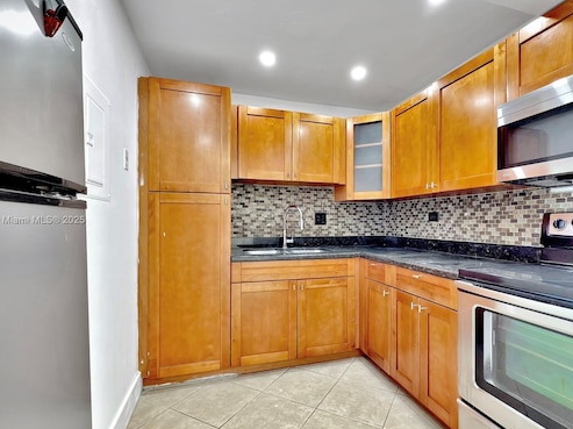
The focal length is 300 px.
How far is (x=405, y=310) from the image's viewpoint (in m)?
1.95

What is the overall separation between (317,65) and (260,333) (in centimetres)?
218

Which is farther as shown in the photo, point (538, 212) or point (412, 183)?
point (412, 183)

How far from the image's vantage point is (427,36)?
2.02 metres

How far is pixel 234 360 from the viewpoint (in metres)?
2.29

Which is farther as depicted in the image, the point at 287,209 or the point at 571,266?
the point at 287,209

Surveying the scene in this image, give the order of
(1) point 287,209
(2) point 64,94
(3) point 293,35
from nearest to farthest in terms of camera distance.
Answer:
1. (2) point 64,94
2. (3) point 293,35
3. (1) point 287,209

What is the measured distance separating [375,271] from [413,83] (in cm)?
177

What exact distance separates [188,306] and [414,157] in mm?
2025

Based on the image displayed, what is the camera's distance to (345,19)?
189cm

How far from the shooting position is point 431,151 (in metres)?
2.09

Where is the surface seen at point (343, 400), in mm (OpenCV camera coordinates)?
(381, 1219, 1928)

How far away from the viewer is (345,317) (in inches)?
99.0

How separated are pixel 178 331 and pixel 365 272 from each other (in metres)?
1.49

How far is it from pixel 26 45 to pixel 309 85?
98.0 inches

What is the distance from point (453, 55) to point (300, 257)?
6.39 ft

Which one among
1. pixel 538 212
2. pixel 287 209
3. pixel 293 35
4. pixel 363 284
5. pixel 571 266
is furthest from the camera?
pixel 287 209

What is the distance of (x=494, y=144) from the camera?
62.9 inches

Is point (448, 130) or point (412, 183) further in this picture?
point (412, 183)

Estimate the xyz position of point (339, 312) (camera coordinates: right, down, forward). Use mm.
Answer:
(462, 826, 2503)

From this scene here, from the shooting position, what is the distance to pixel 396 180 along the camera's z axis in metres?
2.52

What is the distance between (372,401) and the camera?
6.25 feet

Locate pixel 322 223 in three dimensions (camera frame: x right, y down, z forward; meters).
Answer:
(0.39, 0.10, 3.15)
